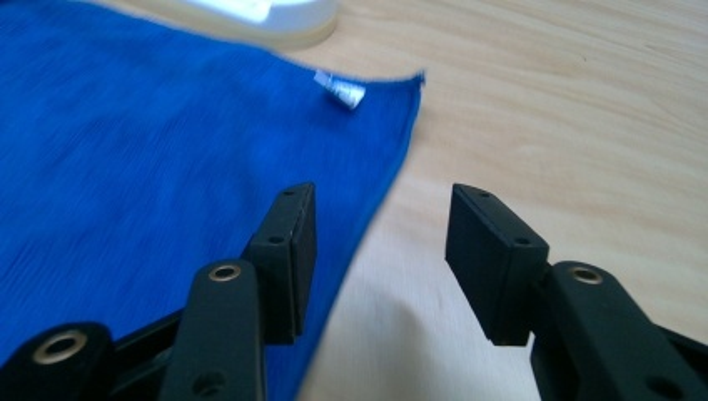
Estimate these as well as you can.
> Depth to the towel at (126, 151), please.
0.159 m
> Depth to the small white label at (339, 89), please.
0.177 m
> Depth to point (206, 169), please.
0.157 m
